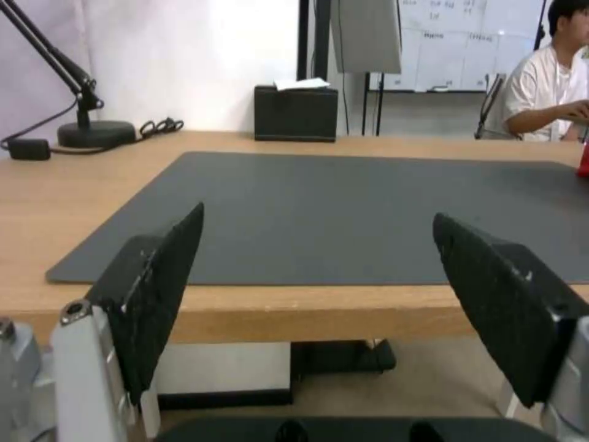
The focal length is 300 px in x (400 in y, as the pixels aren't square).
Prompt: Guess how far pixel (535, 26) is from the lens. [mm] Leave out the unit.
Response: 2784

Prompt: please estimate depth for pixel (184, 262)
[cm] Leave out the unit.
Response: 11.2

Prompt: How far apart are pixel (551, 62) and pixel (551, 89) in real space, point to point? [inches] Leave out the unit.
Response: 4.9

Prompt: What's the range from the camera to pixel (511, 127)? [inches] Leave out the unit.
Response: 74.3

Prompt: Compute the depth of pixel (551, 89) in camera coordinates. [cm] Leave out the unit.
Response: 185.6

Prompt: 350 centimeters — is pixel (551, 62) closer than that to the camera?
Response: Yes

